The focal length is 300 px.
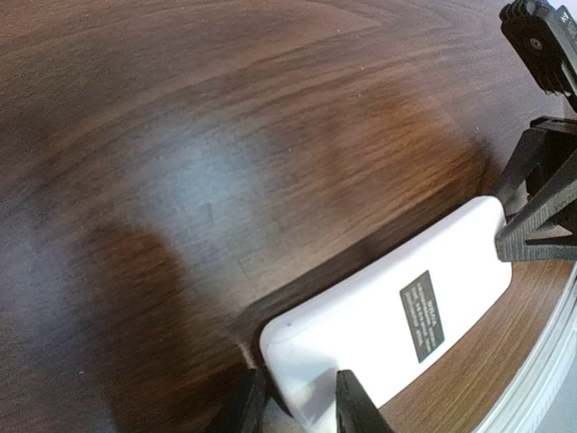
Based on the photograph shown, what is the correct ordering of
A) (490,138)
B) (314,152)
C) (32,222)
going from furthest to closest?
1. (490,138)
2. (314,152)
3. (32,222)

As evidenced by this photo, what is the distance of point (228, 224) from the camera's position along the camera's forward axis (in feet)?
0.33

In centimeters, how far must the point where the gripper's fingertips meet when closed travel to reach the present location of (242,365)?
2.1

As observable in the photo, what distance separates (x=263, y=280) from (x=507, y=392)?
22.5 centimetres

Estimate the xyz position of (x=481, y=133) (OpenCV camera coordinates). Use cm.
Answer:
(12.0, -6.0, 16.5)

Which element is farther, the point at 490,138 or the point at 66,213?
the point at 490,138

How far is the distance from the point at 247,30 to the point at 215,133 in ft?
0.16

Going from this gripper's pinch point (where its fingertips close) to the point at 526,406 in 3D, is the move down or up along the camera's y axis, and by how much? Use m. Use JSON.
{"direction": "down", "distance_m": 0.121}

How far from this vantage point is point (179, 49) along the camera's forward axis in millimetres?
94

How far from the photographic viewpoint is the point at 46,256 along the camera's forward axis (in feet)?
0.24

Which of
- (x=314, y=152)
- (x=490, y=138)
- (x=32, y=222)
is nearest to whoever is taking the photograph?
(x=32, y=222)

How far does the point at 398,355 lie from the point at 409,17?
0.600 feet

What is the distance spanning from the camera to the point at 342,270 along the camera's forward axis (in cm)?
11.6

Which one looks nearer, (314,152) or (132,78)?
(132,78)

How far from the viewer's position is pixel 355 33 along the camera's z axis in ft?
0.41

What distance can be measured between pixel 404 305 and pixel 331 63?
10.4 centimetres

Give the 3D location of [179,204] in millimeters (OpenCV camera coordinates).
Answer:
(-38, -7, 93)

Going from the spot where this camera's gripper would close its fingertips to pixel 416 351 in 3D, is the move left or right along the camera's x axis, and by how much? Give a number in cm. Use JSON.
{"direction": "right", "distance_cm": 4.8}

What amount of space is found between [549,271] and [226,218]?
28.3 centimetres

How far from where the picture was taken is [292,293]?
0.352 feet

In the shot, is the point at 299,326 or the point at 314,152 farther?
the point at 314,152

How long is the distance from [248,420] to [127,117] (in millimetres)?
98

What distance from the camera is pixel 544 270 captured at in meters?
0.20

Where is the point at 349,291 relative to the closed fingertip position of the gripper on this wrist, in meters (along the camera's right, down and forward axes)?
(0.017, -0.030, 0.007)

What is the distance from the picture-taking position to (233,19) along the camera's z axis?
0.10m

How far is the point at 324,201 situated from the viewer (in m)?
0.11

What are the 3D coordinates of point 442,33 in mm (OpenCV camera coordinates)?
(97, -127, 158)
